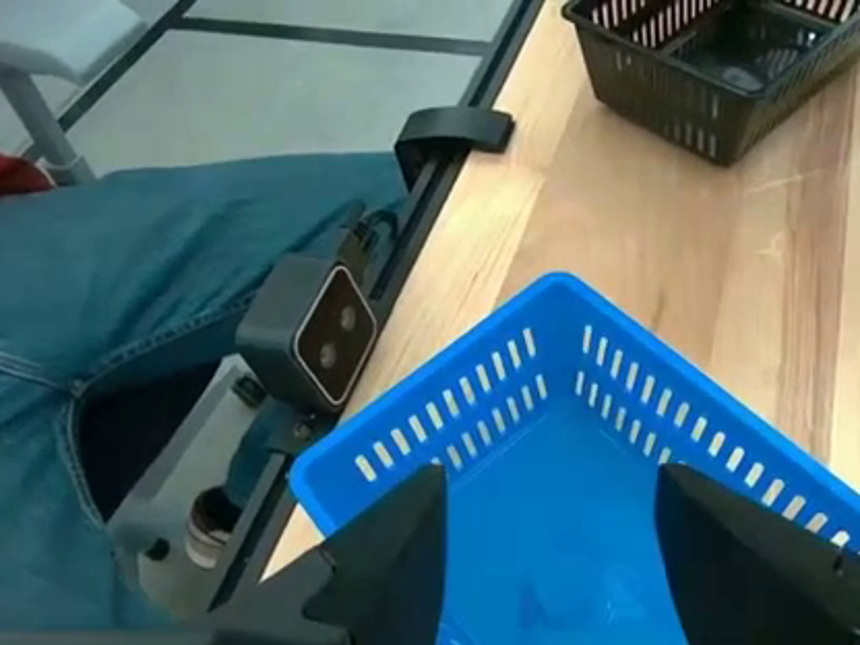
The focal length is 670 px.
1. Which way should the black basket near 753,52 slide to get farther from the centre of the photo, right or left?
right
2. With pixel x increasing to the right, is the black basket near 753,52's x-coordinate minus the image centre's x positive or negative?
positive
